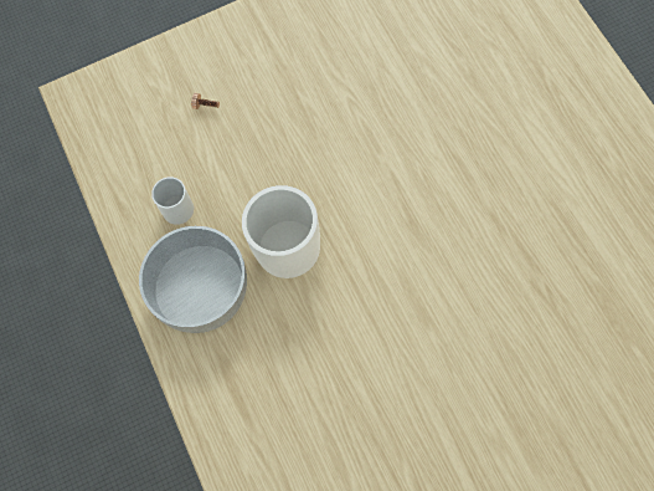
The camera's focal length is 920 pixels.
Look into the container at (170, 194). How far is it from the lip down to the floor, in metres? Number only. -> 0.05
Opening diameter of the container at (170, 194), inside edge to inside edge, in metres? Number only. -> 0.03
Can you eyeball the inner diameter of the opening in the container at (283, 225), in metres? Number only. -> 0.07
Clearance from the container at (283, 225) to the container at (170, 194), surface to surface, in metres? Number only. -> 0.08
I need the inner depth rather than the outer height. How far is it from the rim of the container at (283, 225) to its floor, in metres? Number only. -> 0.08
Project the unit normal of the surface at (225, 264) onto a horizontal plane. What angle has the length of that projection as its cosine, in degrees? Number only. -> 89
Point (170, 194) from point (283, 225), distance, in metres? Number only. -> 0.14
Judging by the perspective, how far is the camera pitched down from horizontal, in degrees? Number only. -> 68
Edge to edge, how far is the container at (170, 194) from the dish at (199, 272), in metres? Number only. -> 0.03
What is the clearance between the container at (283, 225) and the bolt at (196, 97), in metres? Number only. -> 0.16
